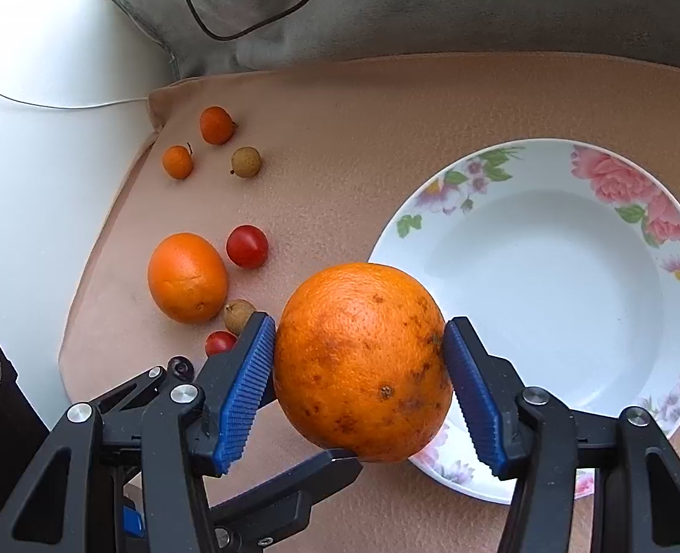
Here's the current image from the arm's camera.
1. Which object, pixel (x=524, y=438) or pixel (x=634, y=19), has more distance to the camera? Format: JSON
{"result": "pixel (x=634, y=19)"}
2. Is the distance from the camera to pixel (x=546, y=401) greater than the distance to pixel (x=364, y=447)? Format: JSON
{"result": false}
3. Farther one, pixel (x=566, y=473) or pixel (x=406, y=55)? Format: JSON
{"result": "pixel (x=406, y=55)"}
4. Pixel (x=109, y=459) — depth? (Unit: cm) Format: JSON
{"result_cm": 6.8}
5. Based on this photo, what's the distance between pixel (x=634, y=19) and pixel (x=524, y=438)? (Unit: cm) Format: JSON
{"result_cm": 23.8}
